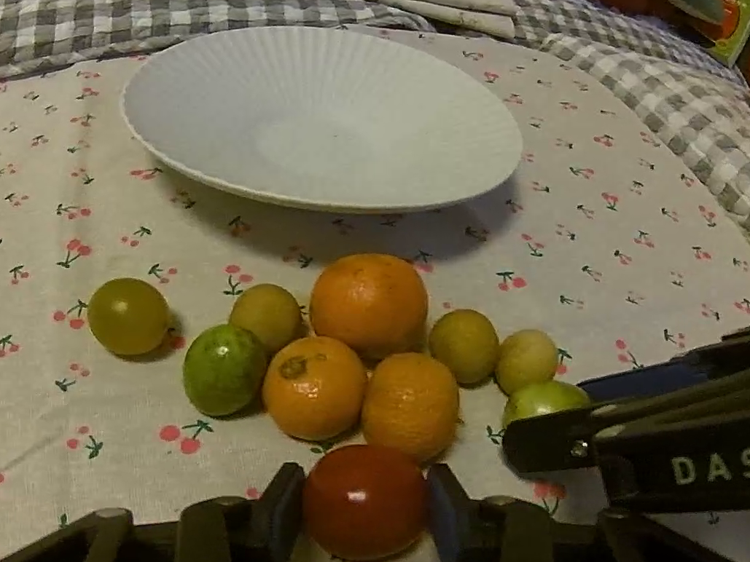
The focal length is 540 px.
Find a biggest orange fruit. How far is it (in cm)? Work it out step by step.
Location: (366, 301)
Endpoints: (310, 297), (426, 313)
Span in the image = √((426 − 310)² + (313 − 297)²) = 117 px
Physical span ≈ 4.2 cm
Distance from the camera = focal length × physical span ÷ span in the image = 540 × 4.2 ÷ 117 = 19.4 cm
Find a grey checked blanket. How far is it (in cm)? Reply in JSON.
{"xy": [10, 9], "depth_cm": 29.5}
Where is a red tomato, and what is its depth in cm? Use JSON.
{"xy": [363, 495], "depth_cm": 13.4}
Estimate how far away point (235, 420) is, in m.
0.181
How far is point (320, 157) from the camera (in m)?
0.288
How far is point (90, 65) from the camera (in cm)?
32.2
